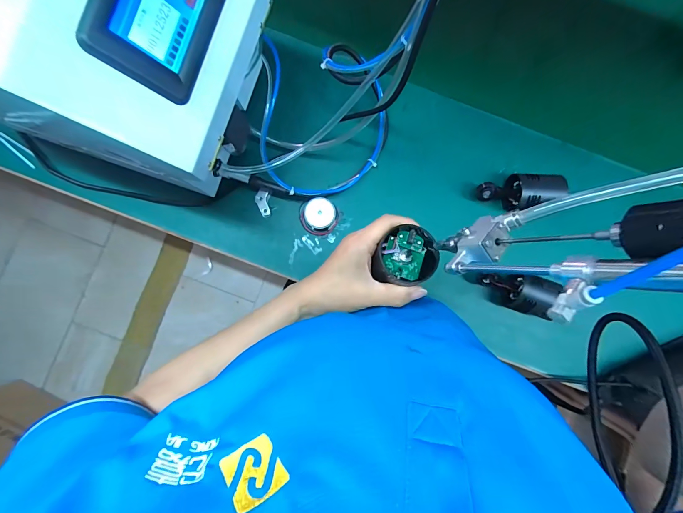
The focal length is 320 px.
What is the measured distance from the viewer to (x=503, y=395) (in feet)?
0.630

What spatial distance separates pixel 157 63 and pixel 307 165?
0.261 meters

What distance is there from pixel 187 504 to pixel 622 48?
0.884 metres

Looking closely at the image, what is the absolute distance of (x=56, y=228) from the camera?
3.870 ft

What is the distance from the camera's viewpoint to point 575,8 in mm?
607

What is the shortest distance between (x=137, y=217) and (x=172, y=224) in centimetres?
5.3

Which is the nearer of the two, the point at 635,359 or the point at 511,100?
the point at 635,359

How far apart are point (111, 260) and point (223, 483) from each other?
1350mm

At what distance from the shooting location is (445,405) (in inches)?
6.70

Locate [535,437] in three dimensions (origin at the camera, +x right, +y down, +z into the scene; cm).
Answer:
(10.4, 9.7, 17.5)

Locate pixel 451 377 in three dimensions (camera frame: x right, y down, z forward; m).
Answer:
(0.064, 0.071, 0.191)

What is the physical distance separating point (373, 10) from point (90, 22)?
15.94 inches

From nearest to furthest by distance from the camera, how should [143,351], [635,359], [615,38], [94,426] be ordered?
[94,426]
[635,359]
[615,38]
[143,351]

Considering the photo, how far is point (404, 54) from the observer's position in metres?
0.318

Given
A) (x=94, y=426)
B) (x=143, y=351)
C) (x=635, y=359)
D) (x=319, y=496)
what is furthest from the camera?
(x=143, y=351)

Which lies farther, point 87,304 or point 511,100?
point 87,304

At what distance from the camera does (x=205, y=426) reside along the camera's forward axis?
0.530ft

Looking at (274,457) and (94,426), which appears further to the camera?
(94,426)

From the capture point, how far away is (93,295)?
121.3cm

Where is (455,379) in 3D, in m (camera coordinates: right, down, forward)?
(0.067, 0.072, 0.190)

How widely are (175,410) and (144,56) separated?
0.846ft

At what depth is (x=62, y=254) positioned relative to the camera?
1181mm

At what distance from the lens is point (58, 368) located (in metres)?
1.206
